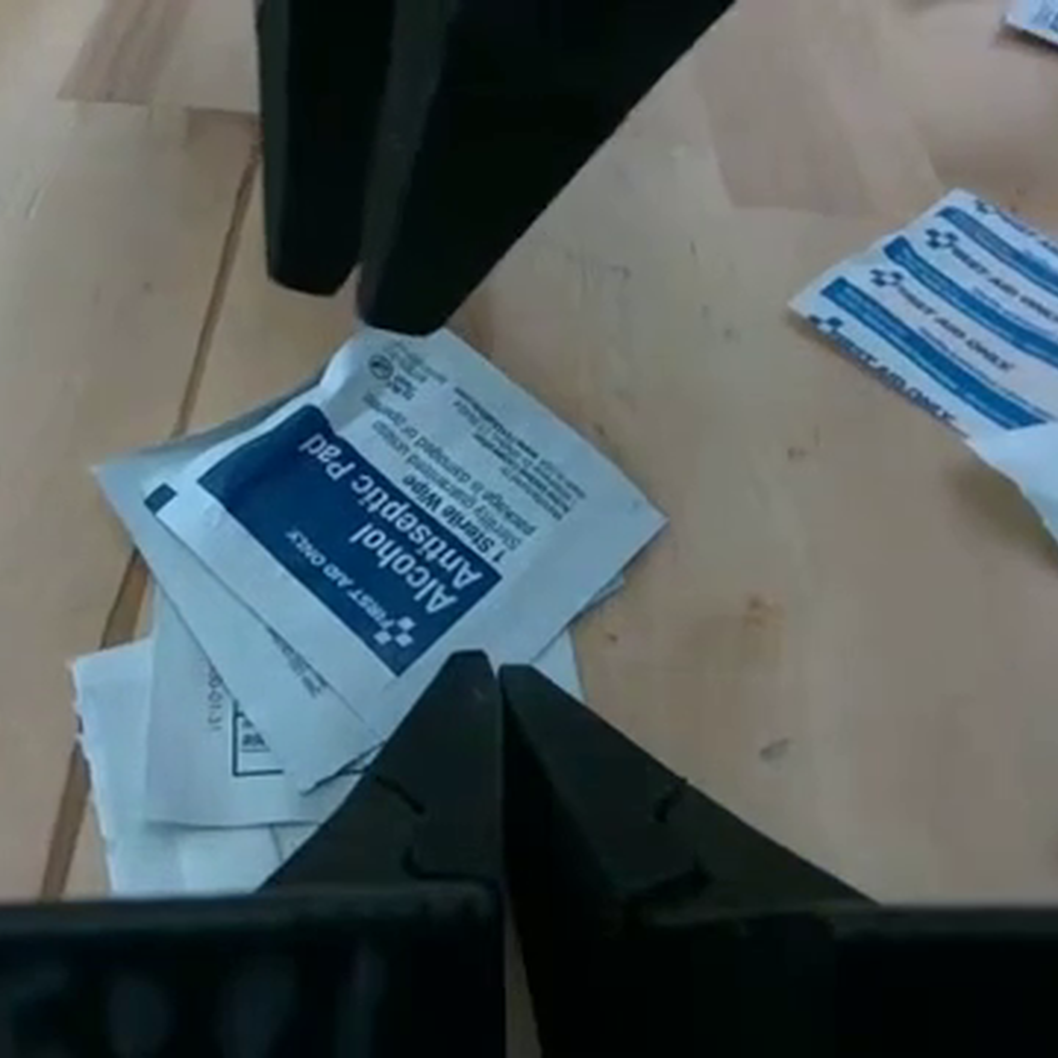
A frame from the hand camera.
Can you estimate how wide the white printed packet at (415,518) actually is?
4.9 cm
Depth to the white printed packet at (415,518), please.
12.6 cm
